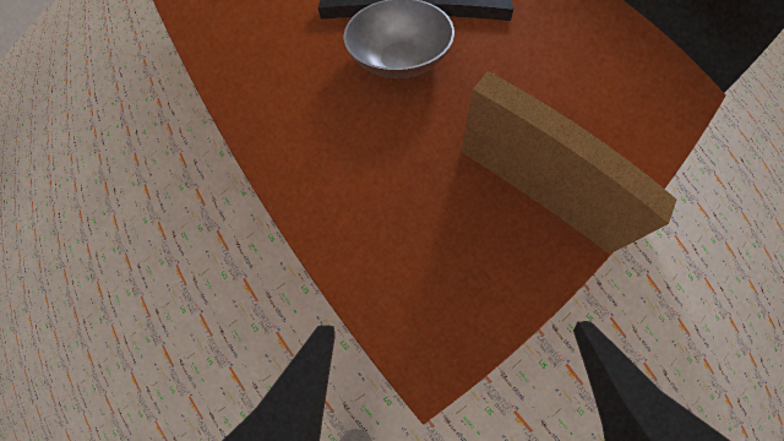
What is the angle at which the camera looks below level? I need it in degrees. ~72 deg
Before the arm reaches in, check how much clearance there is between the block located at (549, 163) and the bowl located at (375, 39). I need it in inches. ~3.4 inches
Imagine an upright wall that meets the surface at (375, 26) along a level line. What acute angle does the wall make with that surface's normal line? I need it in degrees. ~55 deg
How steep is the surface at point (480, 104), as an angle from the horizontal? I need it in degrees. ~90 deg
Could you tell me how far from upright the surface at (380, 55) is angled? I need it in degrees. ~83 deg
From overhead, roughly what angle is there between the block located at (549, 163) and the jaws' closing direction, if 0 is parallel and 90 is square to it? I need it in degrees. ~36 deg
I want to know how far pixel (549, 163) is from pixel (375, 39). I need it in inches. ~12.0 inches
